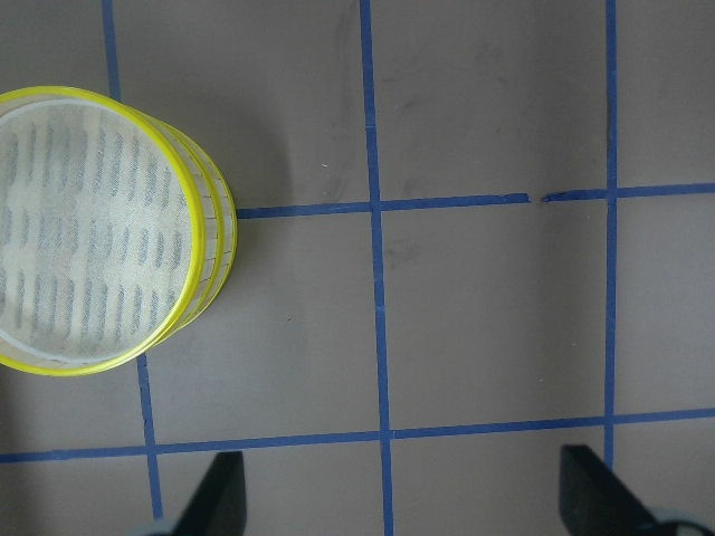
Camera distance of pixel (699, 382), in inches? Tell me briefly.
21.3 inches from the camera.
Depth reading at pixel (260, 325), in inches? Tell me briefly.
About 20.5 inches from the camera.
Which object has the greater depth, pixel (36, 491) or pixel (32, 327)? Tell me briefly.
The more distant is pixel (36, 491).
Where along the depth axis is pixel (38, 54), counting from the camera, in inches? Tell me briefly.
Roughly 19.0 inches from the viewpoint.
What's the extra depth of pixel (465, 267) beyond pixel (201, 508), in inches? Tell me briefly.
16.0 inches.
